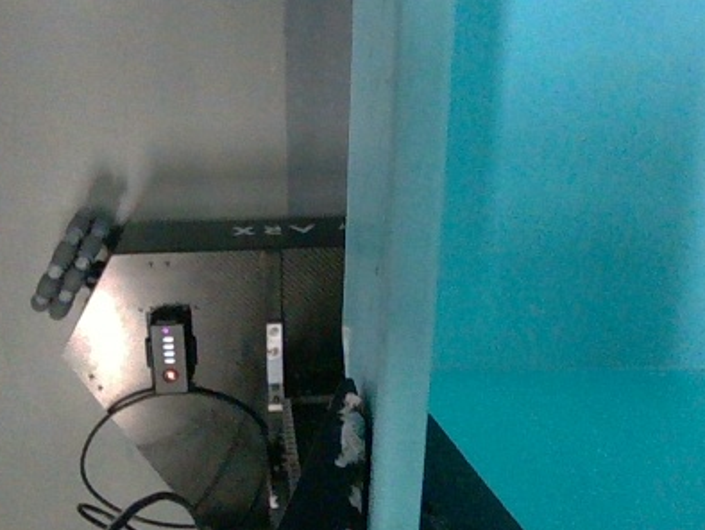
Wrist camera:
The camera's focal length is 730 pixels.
Of the spot at pixel (x=364, y=473) and the spot at pixel (x=568, y=274), which has the smaller depth?

Closer: the spot at pixel (x=364, y=473)

in the picture how much farther away the spot at pixel (x=564, y=181) is than the spot at pixel (x=308, y=520)

I'd say 4.1 in.

Guess how far the spot at pixel (x=670, y=108) is from the lens.

Roughly 6.8 in.

Could you work out the distance between the spot at pixel (x=496, y=97) and the spot at pixel (x=244, y=308)?

roughly 26.8 in

